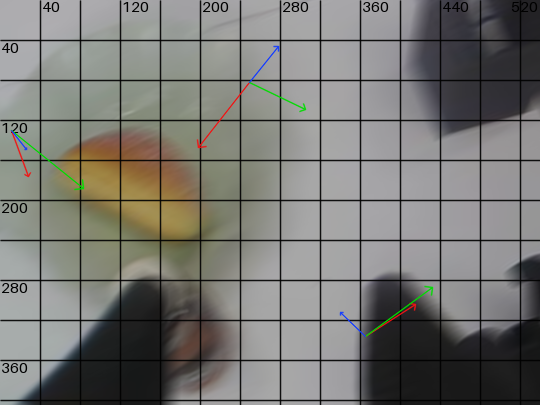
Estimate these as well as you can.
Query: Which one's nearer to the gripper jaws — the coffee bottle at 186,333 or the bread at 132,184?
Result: the coffee bottle
